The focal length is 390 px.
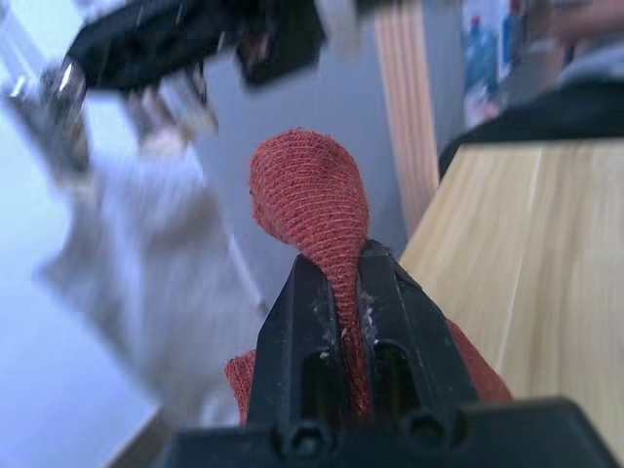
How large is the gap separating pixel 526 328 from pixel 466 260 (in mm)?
84

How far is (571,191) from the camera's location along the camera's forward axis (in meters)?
0.41

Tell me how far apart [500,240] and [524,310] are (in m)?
0.09

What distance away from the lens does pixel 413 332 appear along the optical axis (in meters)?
0.07

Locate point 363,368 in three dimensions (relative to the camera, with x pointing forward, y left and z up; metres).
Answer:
(0.071, -0.009, -0.025)

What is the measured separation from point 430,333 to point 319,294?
0.81 inches

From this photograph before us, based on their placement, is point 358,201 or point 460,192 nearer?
point 358,201

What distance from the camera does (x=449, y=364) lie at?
0.06 meters

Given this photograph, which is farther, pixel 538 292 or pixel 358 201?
pixel 538 292

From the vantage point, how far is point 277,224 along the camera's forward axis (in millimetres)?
86

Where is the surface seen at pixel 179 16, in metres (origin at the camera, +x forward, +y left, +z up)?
(0.131, 0.047, 0.074)

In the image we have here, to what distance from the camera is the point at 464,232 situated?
0.39m

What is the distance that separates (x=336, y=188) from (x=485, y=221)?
360 millimetres

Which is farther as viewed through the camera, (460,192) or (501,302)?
(460,192)

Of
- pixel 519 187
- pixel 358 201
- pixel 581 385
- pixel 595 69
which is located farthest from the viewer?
pixel 595 69

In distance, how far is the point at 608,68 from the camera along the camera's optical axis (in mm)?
840

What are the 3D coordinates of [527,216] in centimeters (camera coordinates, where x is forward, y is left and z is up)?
(39.4, -22.0, 1.6)

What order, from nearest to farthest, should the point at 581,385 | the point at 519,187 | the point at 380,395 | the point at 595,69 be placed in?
the point at 380,395, the point at 581,385, the point at 519,187, the point at 595,69

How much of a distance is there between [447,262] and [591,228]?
14.3 centimetres

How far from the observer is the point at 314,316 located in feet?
0.22

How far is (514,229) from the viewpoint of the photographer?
383 millimetres

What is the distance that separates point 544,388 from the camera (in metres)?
0.25
